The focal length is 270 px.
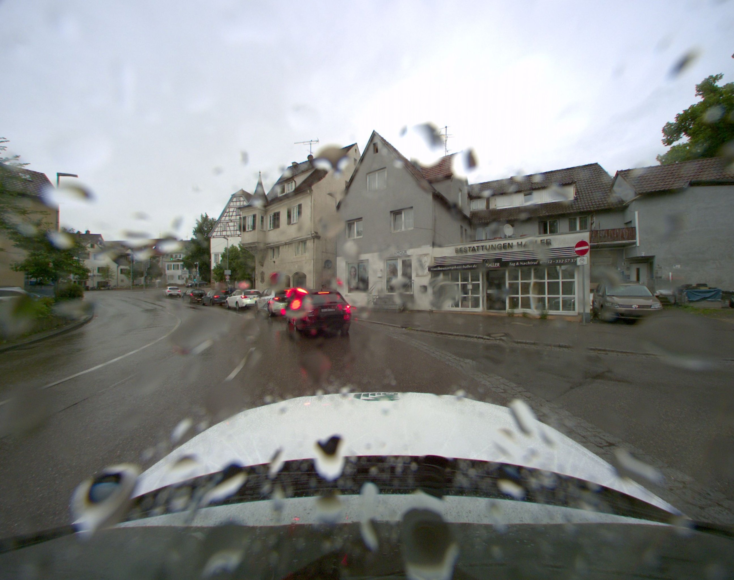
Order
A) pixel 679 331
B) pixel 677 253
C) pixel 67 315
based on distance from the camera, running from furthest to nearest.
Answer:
pixel 677 253
pixel 67 315
pixel 679 331

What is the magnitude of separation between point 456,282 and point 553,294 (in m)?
4.34

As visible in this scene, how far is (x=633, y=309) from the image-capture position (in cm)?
1087

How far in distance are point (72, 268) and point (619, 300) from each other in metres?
24.0

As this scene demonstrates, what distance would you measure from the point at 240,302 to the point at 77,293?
26.8 ft

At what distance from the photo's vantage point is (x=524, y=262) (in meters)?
12.4

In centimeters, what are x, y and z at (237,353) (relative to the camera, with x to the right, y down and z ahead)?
(-325, 155, 660)

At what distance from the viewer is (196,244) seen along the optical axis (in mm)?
70104

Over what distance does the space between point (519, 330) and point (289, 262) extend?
788 inches

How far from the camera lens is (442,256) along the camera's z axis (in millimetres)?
15477

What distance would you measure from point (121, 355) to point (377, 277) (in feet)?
43.5

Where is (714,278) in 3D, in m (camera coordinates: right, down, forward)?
(20.43, -0.59, 16.37)

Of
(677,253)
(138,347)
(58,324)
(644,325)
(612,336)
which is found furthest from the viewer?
(677,253)

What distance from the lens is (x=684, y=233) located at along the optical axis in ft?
55.7

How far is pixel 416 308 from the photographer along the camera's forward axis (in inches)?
644

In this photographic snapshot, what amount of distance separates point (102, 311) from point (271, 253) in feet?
42.2

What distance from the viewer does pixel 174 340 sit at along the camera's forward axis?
340 inches

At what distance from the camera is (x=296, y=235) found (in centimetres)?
2328

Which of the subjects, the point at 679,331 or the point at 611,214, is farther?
the point at 611,214

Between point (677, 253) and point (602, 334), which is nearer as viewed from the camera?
point (602, 334)

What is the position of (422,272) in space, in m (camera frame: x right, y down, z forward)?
(2.98, -0.90, 16.11)

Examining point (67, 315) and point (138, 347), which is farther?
point (67, 315)

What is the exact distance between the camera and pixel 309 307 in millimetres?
8230
